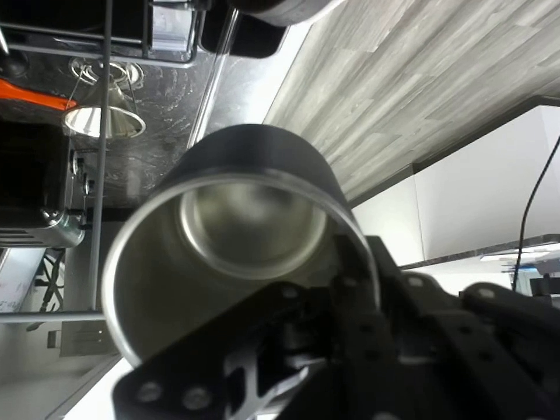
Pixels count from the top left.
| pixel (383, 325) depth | 0.10 m |
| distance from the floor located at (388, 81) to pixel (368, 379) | 2.44 m |
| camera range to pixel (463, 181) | 2.96 m |
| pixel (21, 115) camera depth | 0.74 m |
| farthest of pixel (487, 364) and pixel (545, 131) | Pixel (545, 131) |
